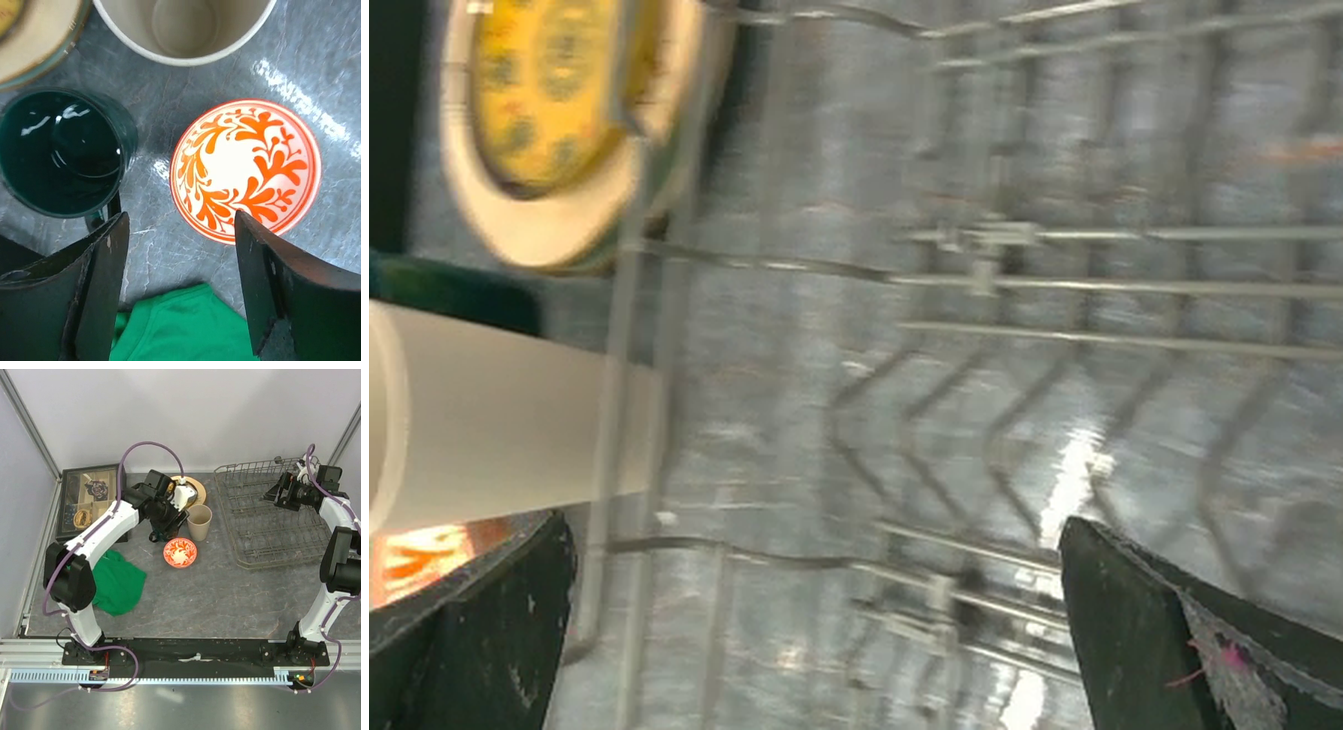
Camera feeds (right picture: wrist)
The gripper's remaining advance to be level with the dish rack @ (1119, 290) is 11.4 cm.
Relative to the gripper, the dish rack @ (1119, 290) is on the right.
